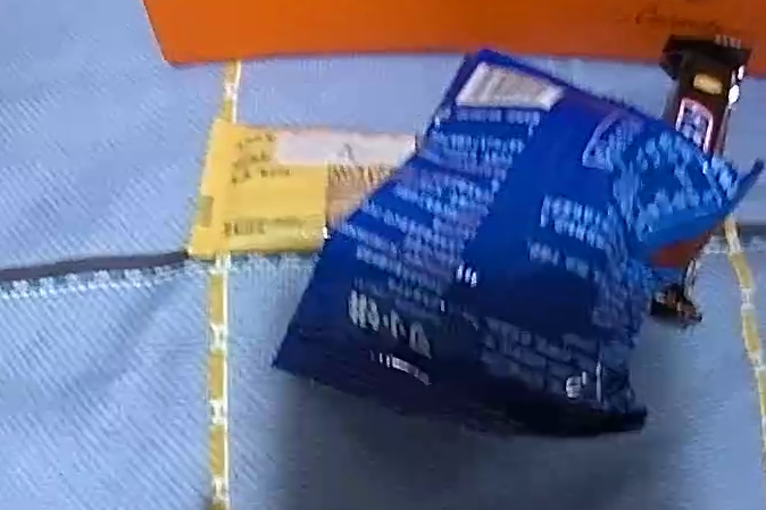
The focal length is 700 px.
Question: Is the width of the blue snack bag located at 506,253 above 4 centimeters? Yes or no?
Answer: Yes

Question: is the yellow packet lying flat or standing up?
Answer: lying flat

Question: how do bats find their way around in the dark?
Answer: Most bats use echolocation, making calls and listening for the echoes.

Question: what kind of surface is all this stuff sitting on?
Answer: light blue fabric with yellow stripes

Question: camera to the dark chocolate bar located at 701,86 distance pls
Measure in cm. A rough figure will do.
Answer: 20 centimeters

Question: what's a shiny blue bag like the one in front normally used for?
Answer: It's normally used for packaging snacks or other food.

